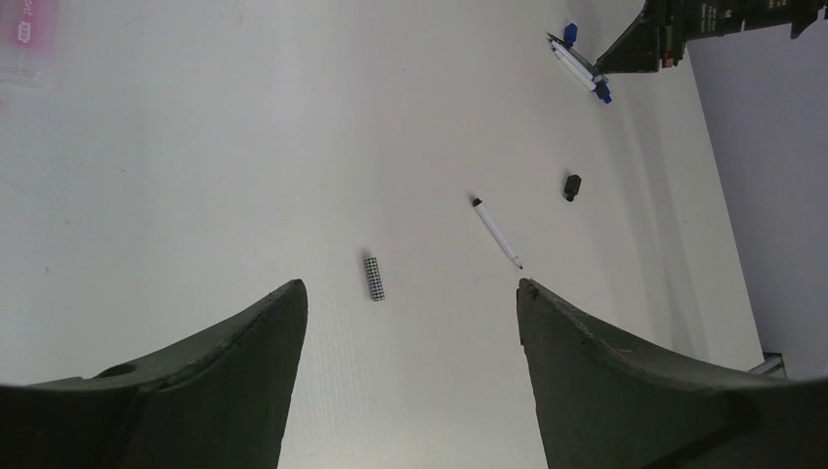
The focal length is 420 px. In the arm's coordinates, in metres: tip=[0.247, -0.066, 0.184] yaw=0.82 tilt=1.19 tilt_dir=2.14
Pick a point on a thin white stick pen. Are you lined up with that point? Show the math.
Thin white stick pen: at (478, 205)
Spot straight below the gripper: (282, 312)
Error right in the picture: about 0.182 m
Error up in the picture: about 0.107 m
Picture right, in the arm's axes = (cos(yaw), sin(yaw)) = (cos(0.82), sin(0.82)) = (0.682, 0.731)
Picture up, in the arm's axes = (-sin(yaw), cos(yaw)) = (-0.731, 0.682)
Move = error right * picture right + error up * picture up = 0.182 * (0.682, 0.731) + 0.107 * (-0.731, 0.682) = (0.046, 0.206) m
Target = tip + move = (0.247, -0.066) + (0.046, 0.206) = (0.293, 0.140) m
Distance to move = sqrt(0.046^2 + 0.206^2) = 0.211 m
Lined up (within 0.02 m)? 0.211 >= 0.02, so no
